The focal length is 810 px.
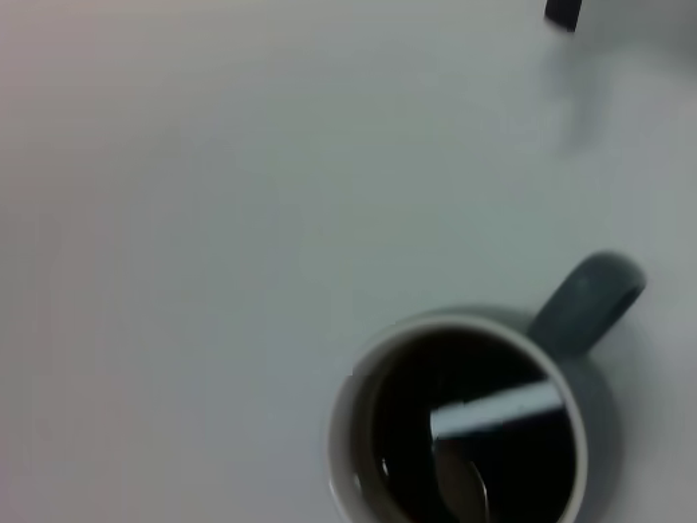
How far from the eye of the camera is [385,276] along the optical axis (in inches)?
13.28

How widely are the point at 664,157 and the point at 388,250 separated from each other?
11.1cm

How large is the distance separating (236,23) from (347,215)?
0.108 m

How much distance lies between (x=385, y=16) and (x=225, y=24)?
0.077 metres

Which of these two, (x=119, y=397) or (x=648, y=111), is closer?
(x=648, y=111)

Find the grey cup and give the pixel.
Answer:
[460,447]

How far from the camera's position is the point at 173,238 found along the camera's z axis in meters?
0.376

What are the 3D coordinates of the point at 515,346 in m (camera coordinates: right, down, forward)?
(0.049, 0.025, 0.240)

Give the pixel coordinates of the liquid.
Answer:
[530, 463]

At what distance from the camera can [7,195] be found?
0.412m

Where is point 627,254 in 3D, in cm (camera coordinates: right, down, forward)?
(10.4, -0.3, 30.6)

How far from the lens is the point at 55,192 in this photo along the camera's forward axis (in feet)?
1.319

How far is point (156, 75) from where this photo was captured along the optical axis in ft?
1.276

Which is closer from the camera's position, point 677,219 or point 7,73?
point 677,219

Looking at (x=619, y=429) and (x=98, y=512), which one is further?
(x=98, y=512)

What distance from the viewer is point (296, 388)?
34.6cm

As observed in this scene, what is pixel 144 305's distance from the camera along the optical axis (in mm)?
377

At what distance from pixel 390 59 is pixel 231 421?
0.559ft

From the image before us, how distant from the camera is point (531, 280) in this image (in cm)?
31.7
